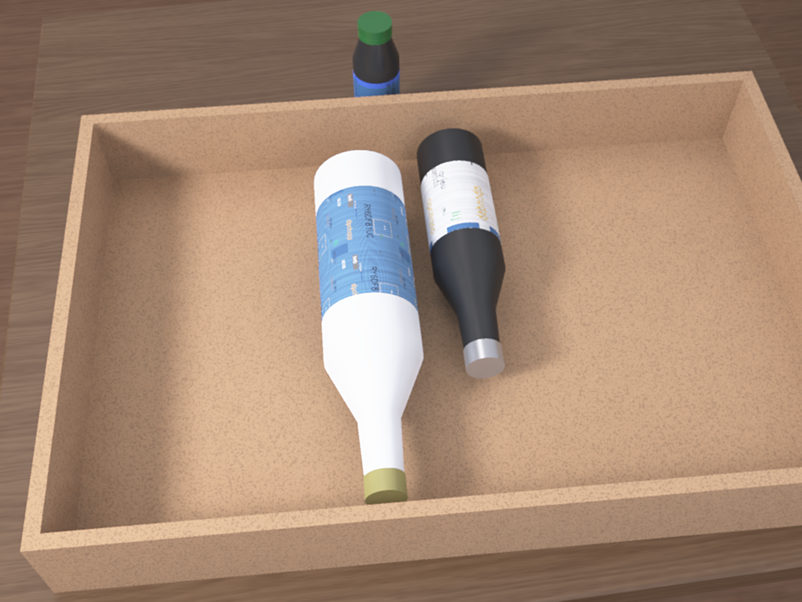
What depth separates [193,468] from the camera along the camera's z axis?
29.27 inches

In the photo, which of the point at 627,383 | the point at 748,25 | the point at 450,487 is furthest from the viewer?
the point at 748,25

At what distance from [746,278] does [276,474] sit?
0.430m

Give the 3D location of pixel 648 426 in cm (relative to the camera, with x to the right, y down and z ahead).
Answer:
(19.1, 9.7, 76.3)

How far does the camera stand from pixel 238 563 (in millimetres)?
679

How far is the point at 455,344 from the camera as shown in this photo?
2.651ft

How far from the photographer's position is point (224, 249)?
868mm

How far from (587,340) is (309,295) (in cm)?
23.4

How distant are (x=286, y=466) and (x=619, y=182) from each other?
0.408 metres

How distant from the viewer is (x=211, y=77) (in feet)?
3.295

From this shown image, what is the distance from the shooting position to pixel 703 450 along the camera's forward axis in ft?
2.462

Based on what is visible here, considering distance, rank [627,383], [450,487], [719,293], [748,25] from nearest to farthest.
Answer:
[450,487] < [627,383] < [719,293] < [748,25]

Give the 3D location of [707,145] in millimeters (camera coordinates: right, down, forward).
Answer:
(292, -148, 940)

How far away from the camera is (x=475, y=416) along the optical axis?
30.26 inches

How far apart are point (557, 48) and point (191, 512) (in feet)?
1.985

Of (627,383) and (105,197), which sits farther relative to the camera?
(105,197)

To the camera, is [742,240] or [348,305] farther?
[742,240]

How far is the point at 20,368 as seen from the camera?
0.800m

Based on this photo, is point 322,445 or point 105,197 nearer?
point 322,445

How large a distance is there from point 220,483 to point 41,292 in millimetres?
249

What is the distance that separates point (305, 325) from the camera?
82.0 centimetres

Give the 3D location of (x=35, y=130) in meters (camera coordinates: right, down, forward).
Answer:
(-0.355, -0.166, 0.960)

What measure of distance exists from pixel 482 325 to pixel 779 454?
0.245 m
